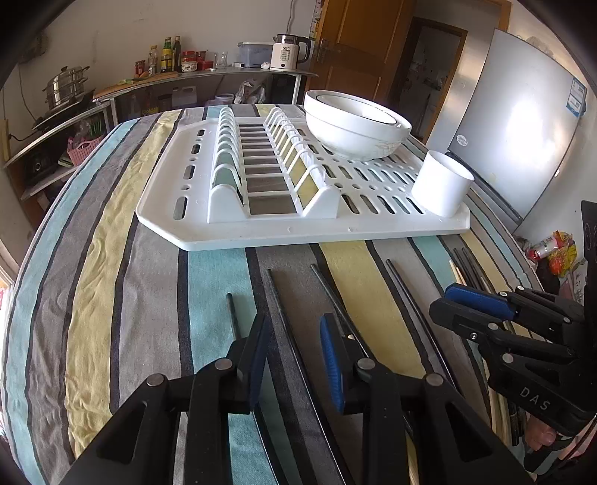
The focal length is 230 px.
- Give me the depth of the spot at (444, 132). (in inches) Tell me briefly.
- From the lens, the spot at (444, 132) is about 79.8 inches away.
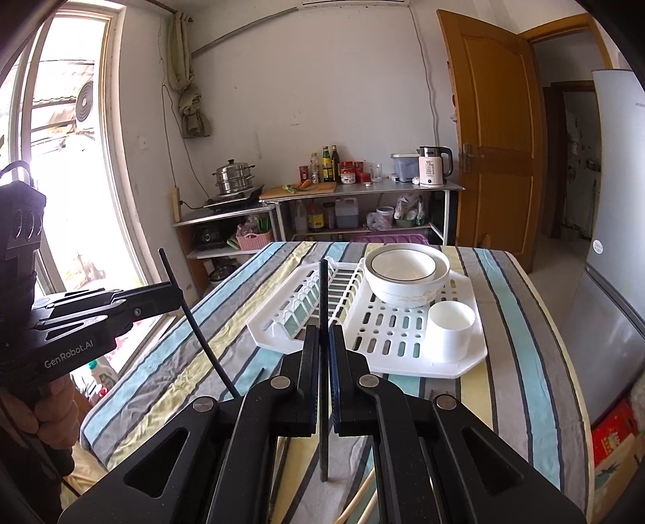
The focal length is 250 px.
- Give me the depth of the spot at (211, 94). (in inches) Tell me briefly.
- From the lens, the spot at (211, 94) is about 56.5 inches away.
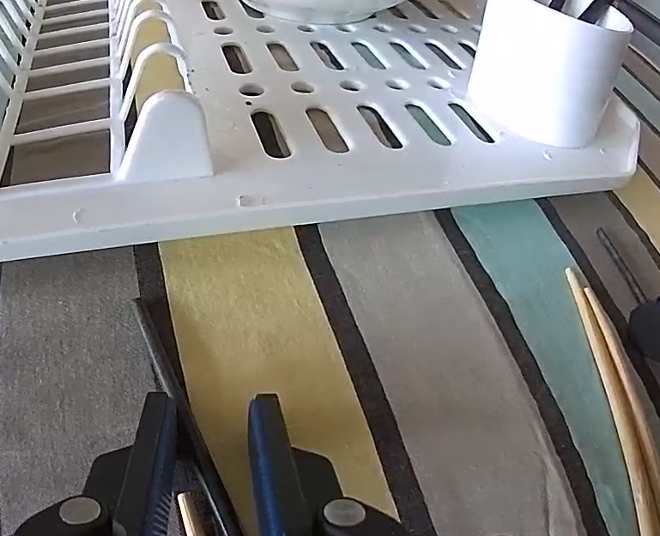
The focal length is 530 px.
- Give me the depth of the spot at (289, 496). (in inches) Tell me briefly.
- From the lens, the spot at (289, 496) is about 3.3 inches away.
